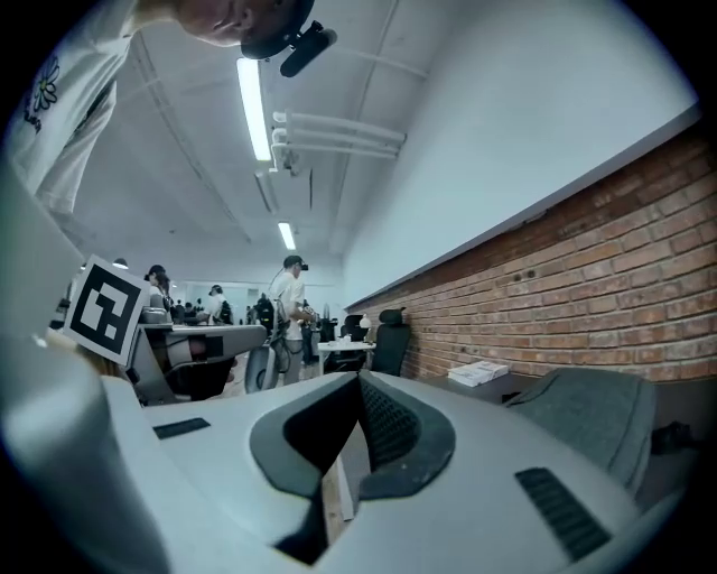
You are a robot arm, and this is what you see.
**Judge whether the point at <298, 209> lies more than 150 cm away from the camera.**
yes

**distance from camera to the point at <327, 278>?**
433.9 cm

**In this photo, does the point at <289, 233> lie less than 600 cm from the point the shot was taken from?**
yes

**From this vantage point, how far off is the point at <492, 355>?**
70.4 cm

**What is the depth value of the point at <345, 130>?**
134.4 cm

